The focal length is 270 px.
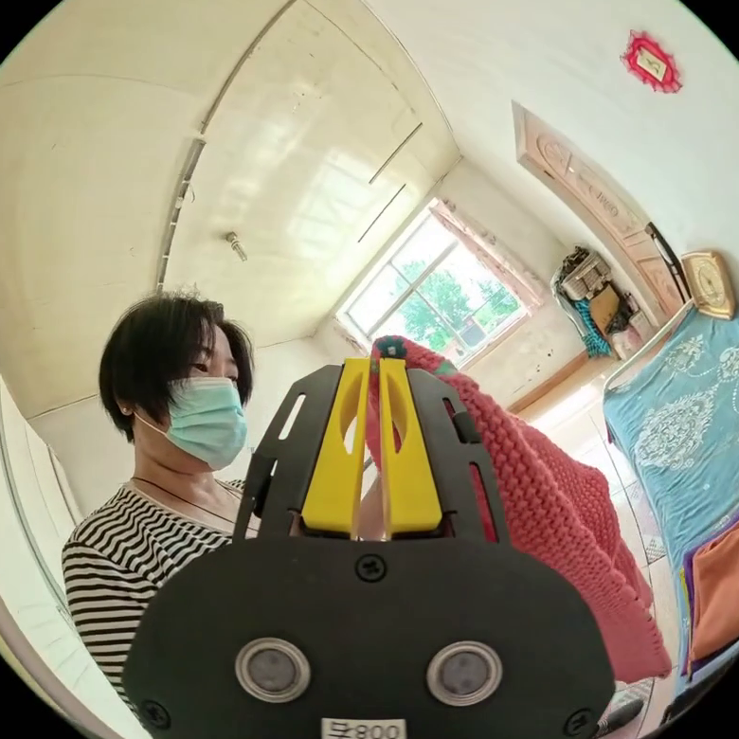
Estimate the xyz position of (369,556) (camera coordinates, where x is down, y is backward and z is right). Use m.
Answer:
(0.039, -0.048, 0.000)

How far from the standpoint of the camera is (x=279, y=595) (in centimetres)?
3.9

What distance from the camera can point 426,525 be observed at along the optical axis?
59 mm

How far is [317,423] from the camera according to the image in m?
0.084

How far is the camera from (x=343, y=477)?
70mm

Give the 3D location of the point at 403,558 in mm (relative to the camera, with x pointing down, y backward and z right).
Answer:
(39, -47, 7)

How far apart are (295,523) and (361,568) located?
21 mm

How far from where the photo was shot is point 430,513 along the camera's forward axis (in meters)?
0.061

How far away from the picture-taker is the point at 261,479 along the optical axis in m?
0.069

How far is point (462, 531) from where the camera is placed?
56 mm

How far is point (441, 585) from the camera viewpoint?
0.136 ft

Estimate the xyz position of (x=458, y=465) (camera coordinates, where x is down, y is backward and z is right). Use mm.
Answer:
(28, -72, 25)

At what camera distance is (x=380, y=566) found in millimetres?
47
